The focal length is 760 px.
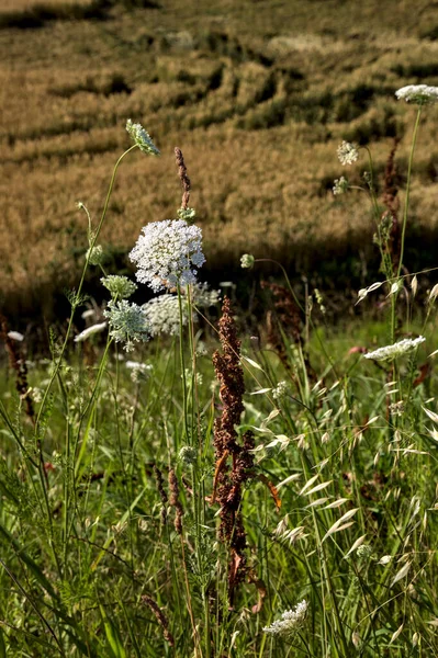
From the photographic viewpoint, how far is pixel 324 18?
41.2m

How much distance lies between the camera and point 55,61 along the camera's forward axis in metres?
30.4

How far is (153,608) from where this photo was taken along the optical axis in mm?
1518

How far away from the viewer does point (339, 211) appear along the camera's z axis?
55.7 feet

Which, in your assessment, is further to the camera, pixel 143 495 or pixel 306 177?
pixel 306 177

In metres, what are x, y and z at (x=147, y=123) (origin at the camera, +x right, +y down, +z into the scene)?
(-2.23, -6.44, 23.67)

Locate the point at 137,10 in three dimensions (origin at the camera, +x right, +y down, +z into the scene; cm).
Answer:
(-438, -1719, 4075)

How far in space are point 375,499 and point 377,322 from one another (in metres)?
6.38

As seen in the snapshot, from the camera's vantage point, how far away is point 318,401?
10.8 ft

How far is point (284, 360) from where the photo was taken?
3180 mm

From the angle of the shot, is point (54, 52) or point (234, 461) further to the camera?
point (54, 52)

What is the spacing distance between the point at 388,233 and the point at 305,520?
39.2 inches

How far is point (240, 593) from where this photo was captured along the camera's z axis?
2.59 metres

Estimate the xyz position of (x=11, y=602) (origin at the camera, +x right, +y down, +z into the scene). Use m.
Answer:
(-0.71, 0.94, 2.60)

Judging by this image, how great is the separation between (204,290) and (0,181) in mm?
17781

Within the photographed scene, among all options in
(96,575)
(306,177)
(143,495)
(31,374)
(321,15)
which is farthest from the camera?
(321,15)

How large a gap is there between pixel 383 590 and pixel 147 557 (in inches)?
40.4

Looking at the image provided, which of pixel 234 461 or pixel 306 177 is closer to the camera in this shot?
pixel 234 461

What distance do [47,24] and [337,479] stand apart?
38747 millimetres

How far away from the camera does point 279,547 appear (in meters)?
2.56

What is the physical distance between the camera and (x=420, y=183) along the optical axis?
63.3 ft

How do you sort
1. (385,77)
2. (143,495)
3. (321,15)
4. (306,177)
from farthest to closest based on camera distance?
(321,15), (385,77), (306,177), (143,495)

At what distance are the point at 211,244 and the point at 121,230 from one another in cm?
198
